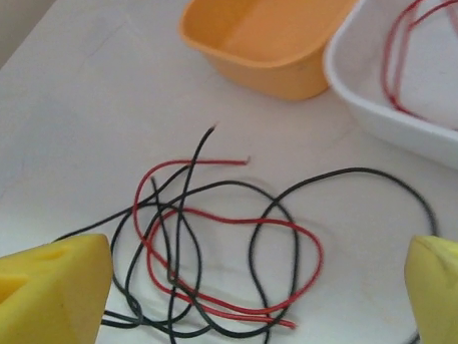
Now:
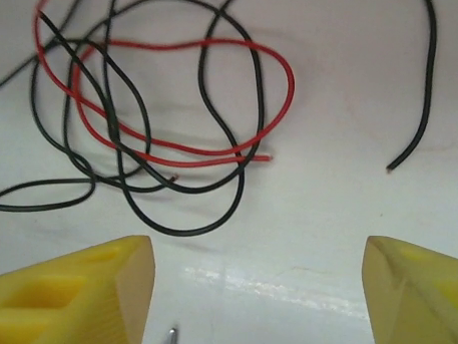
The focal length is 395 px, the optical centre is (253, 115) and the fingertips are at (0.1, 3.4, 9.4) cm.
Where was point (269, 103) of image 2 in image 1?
[300, 274]
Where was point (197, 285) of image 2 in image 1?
out of view
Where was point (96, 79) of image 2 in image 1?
[169, 235]
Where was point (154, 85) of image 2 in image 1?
[211, 249]
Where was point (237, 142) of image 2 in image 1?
[268, 305]
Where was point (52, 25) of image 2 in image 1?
[155, 187]
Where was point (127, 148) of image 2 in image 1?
[179, 294]
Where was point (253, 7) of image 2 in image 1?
[300, 202]
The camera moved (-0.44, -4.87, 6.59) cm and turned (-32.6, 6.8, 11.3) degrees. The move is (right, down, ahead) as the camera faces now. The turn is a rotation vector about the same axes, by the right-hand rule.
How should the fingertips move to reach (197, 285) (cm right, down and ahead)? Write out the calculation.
Same point in image 1: out of view, so can't triangulate
Estimated depth ≈ 23.1 cm
Right of the camera = (x − centre x) × depth ÷ focal length = (197 − 253) × 23.1 ÷ 395 = -3.3 cm
Down from the camera = (y − centre y) × depth ÷ focal length = (285 − 115) × 23.1 ÷ 395 = 9.9 cm
From the fingertips = (right, down, depth) − fingertips = (-3.3, 9.9, 23.1) − (0.1, 3.4, 9.4) = (-3.4, 6.5, 13.7) cm
Is that point where the fingertips would close? no
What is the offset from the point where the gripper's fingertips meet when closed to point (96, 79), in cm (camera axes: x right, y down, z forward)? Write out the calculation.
Same point in image 1: (169, 235)
Lens distortion: small
Corrected for the turn = (169, 235) rotated by (32.6, -6.8, -11.3) degrees = (123, 25)
Parallax in y = 25 − 79 = -54 px
Pixels from centre = 25 − 115 = -90 px
Depth = (focal length × move down − pixels from centre × move ahead) ÷ parallax = (395 × (-4.87) − (-90) × 6.59) ÷ (-54) = (-1923.65 − (-593.1)) ÷ (-54) = -1330.55 ÷ (-54) = 24.6 cm
Right of the camera = (x − centre x) × depth ÷ focal length = (96 − 253) × 24.6 ÷ 395 = -9.8 cm
Down from the camera = (y − centre y) × depth ÷ focal length = (79 − 115) × 24.6 ÷ 395 = -2.2 cm
From the fingertips = (right, down, depth) − fingertips = (-9.8, -2.2, 24.6) − (0.1, 3.4, 9.4) = (-9.9, -5.6, 15.2) cm
Is that point where the fingertips would close? no
